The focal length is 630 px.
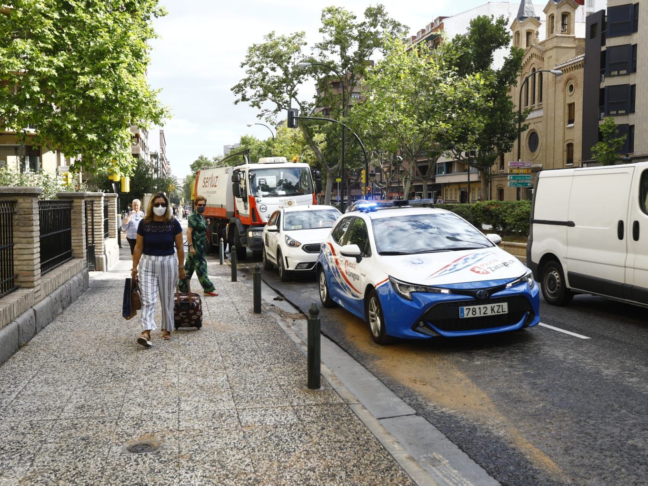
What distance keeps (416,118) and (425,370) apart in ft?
94.2

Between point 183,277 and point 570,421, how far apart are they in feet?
15.2

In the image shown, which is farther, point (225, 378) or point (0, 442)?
point (225, 378)

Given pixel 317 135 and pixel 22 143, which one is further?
pixel 317 135

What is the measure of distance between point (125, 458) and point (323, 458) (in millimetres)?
1250

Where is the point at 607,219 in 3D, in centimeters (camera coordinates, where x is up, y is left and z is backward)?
(31, -368, -822)

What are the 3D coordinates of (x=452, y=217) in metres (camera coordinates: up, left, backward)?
(0.34, -1.72, -8.48)

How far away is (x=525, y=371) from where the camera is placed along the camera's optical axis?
6054mm

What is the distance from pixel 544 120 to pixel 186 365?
53.5 meters

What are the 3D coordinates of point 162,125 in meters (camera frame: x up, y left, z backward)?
(4.00, 5.51, -21.51)

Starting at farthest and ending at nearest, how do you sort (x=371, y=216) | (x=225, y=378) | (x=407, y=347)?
(x=371, y=216)
(x=407, y=347)
(x=225, y=378)

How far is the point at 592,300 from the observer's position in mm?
10008

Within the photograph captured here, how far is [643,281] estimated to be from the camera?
7.55 metres

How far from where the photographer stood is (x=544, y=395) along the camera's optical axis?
5.31 meters

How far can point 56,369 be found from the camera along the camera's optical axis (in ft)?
20.5

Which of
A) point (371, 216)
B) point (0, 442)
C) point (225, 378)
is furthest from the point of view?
point (371, 216)

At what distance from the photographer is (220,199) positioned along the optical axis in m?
23.0

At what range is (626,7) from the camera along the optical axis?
1637 inches

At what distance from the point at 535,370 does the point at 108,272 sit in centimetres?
1275

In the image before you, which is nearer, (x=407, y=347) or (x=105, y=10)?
(x=407, y=347)

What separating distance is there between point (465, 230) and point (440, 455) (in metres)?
4.46

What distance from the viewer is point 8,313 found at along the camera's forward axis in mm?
6878

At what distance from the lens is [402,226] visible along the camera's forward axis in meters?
8.17
